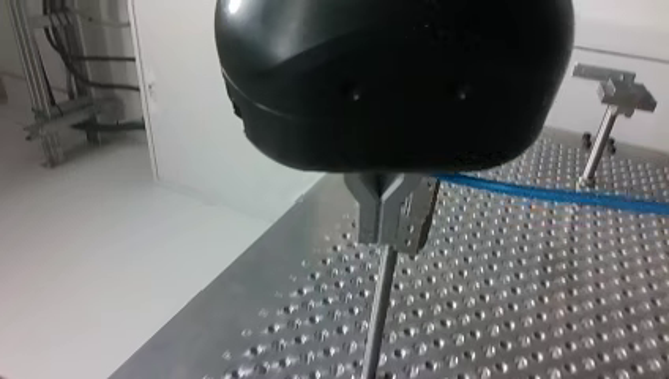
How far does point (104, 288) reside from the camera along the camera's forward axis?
1.329m

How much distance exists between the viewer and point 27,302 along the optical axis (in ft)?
4.158

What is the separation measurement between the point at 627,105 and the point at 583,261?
157mm

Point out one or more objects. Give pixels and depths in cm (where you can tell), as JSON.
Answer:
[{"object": "cable", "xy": [551, 193]}, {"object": "clip-topped post", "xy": [611, 95], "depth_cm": 44.8}, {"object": "thin post", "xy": [379, 308], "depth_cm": 24.9}]

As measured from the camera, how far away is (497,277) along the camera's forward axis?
37.8 centimetres

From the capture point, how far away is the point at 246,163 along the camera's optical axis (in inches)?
61.65

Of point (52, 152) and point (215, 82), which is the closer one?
point (215, 82)

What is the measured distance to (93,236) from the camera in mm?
1516

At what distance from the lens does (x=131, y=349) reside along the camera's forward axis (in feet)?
3.816

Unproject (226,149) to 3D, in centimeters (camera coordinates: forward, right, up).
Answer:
(157.2, -36.8, 16.6)

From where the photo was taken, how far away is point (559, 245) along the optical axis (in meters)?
0.424

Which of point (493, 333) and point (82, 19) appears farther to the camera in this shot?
point (82, 19)

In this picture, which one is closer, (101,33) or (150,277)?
(150,277)

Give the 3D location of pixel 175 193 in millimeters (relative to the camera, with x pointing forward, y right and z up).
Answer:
(1759, -596, 24)

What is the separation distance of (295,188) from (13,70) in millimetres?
1622

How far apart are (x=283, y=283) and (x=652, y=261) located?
31.8 cm

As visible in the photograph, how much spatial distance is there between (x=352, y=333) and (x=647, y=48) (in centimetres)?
100.3

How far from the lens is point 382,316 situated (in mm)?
251
